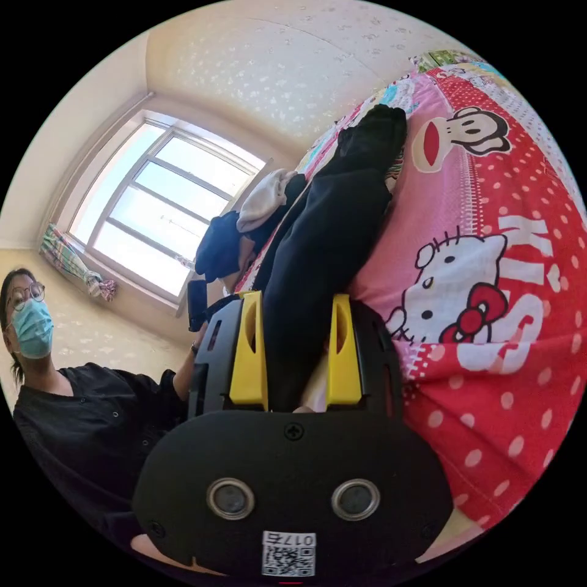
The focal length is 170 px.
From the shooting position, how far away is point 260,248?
27.31 inches

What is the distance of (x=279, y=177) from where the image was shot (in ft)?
2.033

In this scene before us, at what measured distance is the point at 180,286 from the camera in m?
1.584

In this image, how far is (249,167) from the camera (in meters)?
1.653

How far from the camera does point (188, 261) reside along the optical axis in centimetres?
153.4

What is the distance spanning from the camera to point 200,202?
1542mm

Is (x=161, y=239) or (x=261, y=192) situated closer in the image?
(x=261, y=192)

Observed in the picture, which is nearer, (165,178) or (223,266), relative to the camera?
(223,266)

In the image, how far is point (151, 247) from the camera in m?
1.379

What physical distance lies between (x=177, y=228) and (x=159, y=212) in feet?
0.995

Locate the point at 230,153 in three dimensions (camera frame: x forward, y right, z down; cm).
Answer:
(150.4, -75.3, -171.0)

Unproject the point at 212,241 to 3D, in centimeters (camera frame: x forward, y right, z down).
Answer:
(64.9, -34.2, -24.0)

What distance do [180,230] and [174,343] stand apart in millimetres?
1190

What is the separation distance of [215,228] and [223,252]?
0.109 meters

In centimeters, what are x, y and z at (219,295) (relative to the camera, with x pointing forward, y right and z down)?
(169.6, -78.4, -4.3)

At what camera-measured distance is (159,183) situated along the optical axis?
50.48 inches

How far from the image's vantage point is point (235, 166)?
63.64 inches

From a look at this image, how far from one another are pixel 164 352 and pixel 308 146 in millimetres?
2565

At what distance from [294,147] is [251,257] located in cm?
174.4

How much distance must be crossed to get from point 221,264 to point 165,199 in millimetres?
1563
